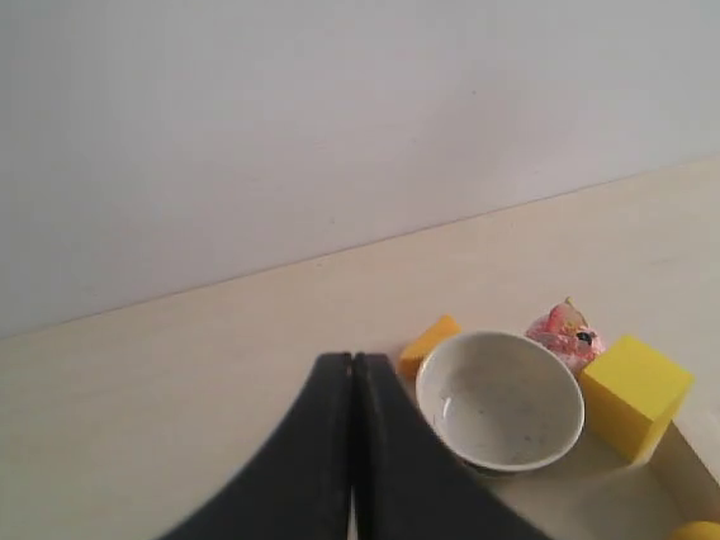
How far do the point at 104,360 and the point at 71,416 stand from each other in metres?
0.062

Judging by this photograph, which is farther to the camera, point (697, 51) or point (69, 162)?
point (697, 51)

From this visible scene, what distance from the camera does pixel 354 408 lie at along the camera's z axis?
0.097 metres

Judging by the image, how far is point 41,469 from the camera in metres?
0.524

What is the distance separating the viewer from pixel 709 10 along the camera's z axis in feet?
2.144

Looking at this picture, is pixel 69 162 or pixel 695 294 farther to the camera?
pixel 695 294

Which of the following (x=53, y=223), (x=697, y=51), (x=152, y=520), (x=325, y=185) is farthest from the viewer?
(x=697, y=51)

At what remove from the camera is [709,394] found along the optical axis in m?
0.554

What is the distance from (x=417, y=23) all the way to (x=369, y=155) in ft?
0.454

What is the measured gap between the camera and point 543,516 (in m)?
0.481

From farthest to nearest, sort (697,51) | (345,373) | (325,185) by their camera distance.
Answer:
(697,51)
(325,185)
(345,373)

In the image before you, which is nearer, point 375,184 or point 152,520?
point 152,520

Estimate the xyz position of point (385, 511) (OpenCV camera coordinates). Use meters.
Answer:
(0.003, 0.026, 0.070)

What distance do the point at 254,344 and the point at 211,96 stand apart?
9.35 inches

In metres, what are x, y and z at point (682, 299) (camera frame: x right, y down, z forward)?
(0.322, 0.029, 0.636)

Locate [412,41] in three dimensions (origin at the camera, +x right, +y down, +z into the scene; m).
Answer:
(0.048, -0.207, 0.555)

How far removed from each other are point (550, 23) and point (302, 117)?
0.256m

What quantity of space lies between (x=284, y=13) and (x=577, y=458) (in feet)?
1.406

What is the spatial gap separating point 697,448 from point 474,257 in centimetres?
29.5

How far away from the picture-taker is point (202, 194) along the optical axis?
59.2 centimetres

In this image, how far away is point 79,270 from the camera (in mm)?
604

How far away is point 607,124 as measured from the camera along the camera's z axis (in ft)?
2.359

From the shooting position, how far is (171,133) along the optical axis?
537mm
